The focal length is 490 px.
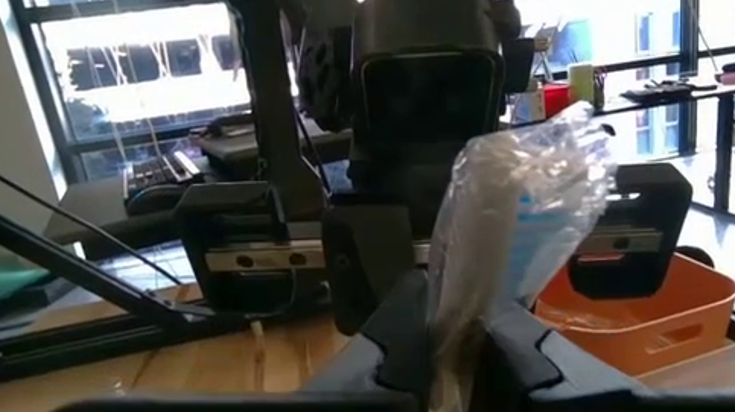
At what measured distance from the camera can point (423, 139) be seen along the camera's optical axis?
184 millimetres

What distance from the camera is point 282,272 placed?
7.71 inches

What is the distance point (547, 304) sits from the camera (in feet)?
1.586

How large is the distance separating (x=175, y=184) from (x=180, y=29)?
2458mm

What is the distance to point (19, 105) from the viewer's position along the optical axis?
9.843 ft

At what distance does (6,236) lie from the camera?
0.505 meters

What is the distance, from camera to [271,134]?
517 mm

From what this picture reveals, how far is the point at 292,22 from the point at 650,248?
26.0cm

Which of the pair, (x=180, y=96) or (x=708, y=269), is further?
(x=180, y=96)

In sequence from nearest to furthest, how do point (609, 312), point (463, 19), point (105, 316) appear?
1. point (463, 19)
2. point (609, 312)
3. point (105, 316)

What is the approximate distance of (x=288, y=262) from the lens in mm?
187

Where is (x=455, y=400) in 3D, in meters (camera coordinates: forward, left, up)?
(0.081, -0.015, -0.032)

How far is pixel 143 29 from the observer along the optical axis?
3.034 meters

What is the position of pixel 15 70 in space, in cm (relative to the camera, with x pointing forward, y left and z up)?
(296.0, 203.8, 78.8)

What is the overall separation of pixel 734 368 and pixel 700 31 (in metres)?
4.244

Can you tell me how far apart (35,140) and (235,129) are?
2.506 metres

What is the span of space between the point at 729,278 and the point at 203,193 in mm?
369

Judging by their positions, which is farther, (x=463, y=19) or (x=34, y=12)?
(x=34, y=12)

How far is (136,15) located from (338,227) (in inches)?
132.37

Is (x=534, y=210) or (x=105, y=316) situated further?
(x=105, y=316)

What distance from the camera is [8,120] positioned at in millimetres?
3000

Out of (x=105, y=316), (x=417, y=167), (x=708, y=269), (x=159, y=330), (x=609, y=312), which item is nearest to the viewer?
(x=417, y=167)

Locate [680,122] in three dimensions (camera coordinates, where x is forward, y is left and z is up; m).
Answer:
(3.493, -2.328, 0.621)
